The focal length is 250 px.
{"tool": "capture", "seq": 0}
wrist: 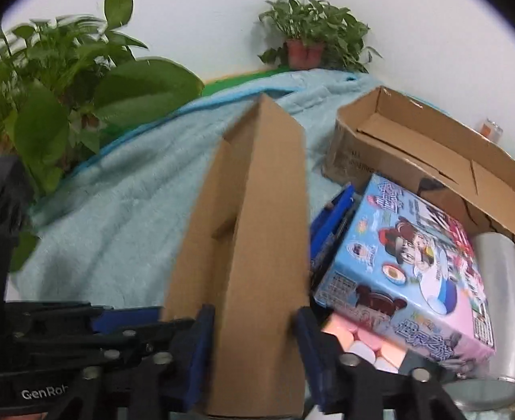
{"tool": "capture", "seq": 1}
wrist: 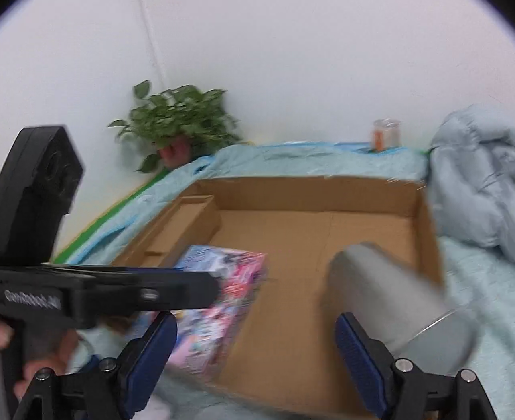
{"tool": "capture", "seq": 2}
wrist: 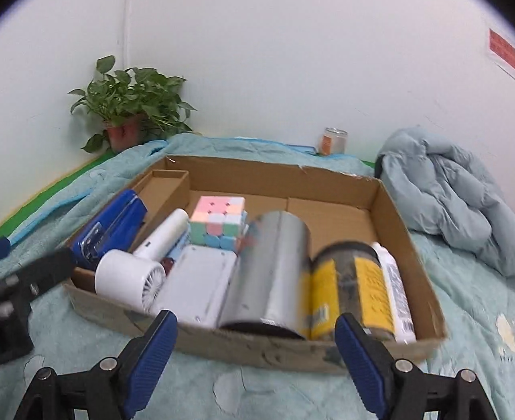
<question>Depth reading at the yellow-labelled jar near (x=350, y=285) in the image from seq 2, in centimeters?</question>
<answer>20.7 cm.</answer>
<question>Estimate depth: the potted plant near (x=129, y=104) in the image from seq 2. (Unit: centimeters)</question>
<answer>66.1 cm.</answer>
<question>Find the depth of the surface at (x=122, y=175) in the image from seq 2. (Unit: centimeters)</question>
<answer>55.2 cm.</answer>
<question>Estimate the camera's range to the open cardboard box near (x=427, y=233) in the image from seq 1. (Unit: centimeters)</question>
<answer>28.0 cm.</answer>
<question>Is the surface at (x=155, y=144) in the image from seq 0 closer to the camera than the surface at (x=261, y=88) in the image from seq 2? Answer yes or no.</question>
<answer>Yes.</answer>
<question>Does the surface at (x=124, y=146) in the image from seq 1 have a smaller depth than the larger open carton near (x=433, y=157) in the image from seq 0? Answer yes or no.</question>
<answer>No.</answer>
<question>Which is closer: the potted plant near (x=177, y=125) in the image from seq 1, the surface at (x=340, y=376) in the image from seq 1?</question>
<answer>The surface at (x=340, y=376) in the image from seq 1.</answer>
